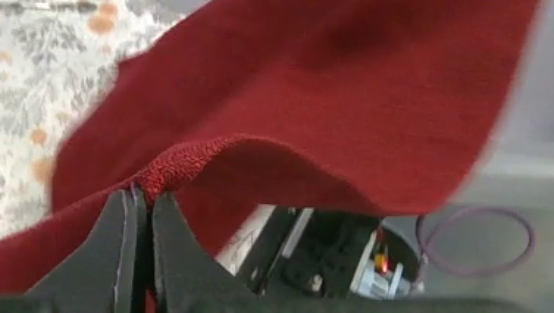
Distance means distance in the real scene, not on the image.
The segment joining the spot at 547,235 and the spot at 171,209 has a length of 85 cm.
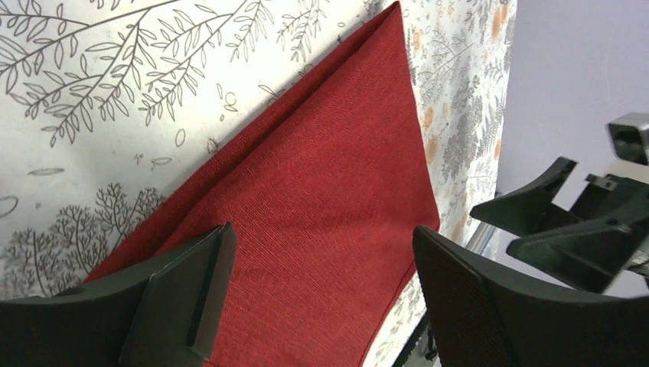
The segment joining the spot at 448,153 and the spot at 624,241 has a length of 19 cm.
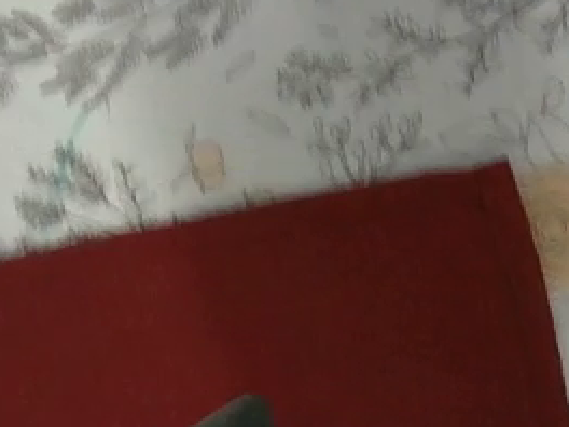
The segment joining the spot at 167,76 and the spot at 464,9 has a length of 9 cm.
